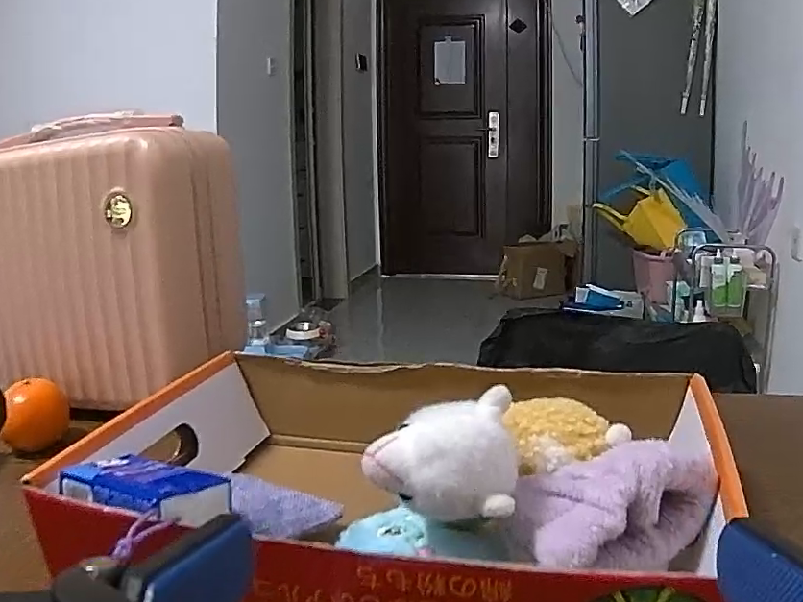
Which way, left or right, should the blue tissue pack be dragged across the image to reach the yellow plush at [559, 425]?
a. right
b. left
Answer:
a.
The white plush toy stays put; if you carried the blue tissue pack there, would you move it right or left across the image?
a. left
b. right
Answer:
b.
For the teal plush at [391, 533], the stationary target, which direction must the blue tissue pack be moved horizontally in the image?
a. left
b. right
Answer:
b.
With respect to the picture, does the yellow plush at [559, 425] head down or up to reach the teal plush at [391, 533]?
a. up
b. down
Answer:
b.
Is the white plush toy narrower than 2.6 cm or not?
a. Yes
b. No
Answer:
b.
